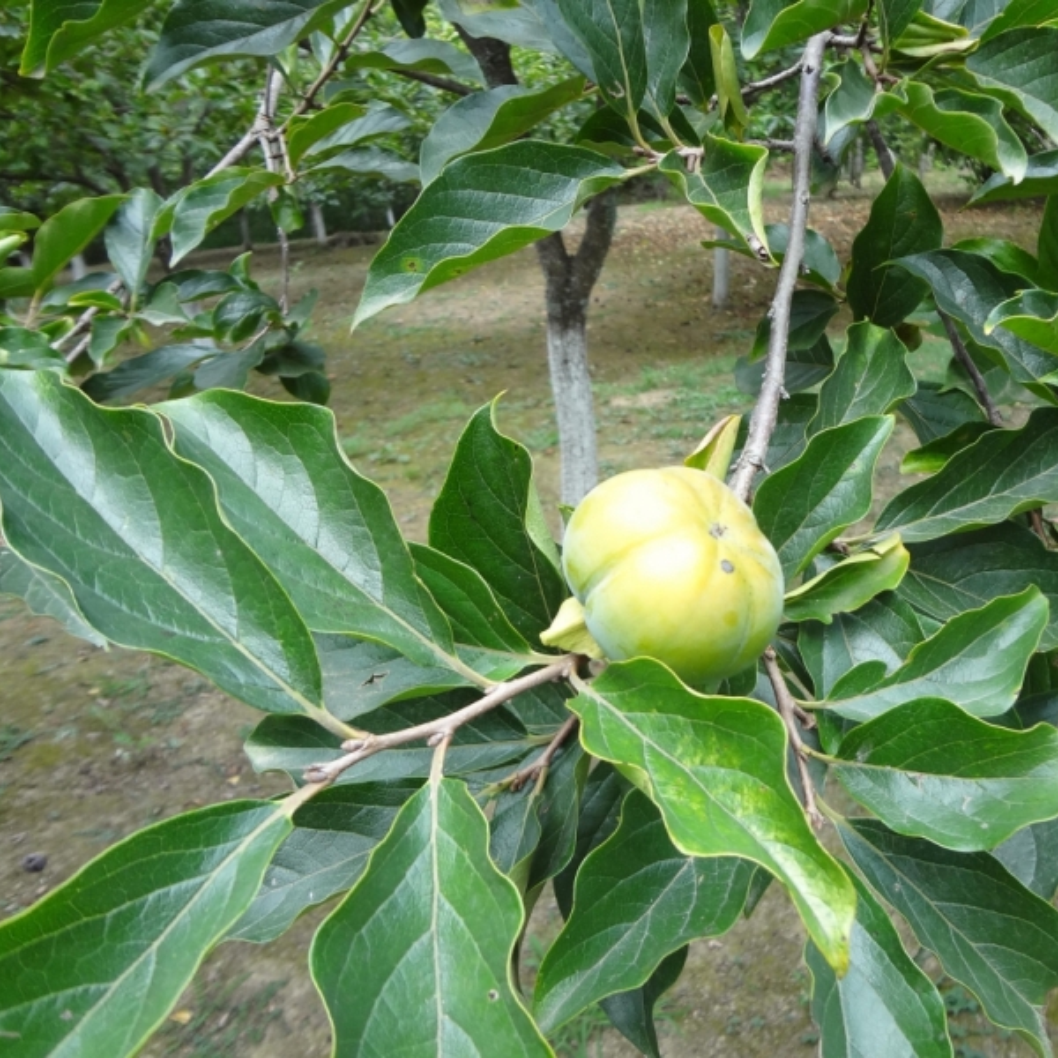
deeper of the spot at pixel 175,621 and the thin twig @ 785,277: The thin twig @ 785,277
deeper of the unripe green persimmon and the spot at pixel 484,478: The spot at pixel 484,478
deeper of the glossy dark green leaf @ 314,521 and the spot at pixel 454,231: The spot at pixel 454,231
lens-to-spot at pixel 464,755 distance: 34.2 centimetres
